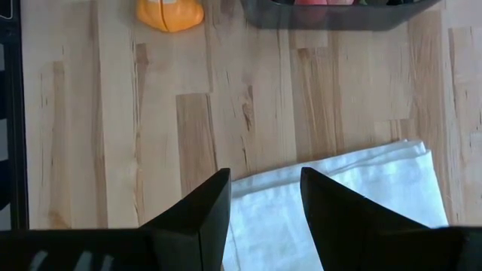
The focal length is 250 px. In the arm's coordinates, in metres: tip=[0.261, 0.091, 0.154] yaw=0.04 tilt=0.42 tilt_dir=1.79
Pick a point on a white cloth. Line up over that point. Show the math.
White cloth: pixel (387, 172)
Where the gripper would land: (267, 161)
Gap right in the image ≈ 0.125 m
Gap up in the image ≈ -0.009 m
Image right, in the arm's axes = (cos(yaw), sin(yaw)) = (cos(0.04), sin(0.04)) = (0.999, 0.040)
Image up, in the arm's axes = (-sin(yaw), cos(yaw)) = (-0.040, 0.999)
Move = gap right × image right + gap up × image up = 0.125 × (0.999, 0.040) + (-0.009) × (-0.040, 0.999) = (0.125, -0.004) m
New position = tip + move = (0.261, 0.091) + (0.125, -0.004) = (0.386, 0.087) m
Distance to move = √(0.125² + (-0.004)²) = 0.125 m
Lined up already (within 0.02 m)? 0.125 ≥ 0.02, so no
